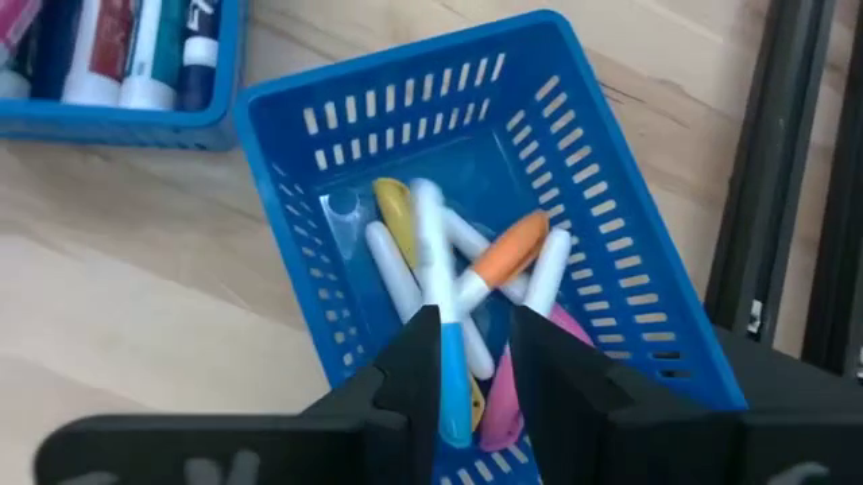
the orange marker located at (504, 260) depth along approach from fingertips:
5.5 centimetres
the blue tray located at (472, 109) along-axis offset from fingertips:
9.3 centimetres
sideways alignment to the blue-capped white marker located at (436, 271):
1.0 centimetres left
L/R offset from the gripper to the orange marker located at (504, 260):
1.6 centimetres right
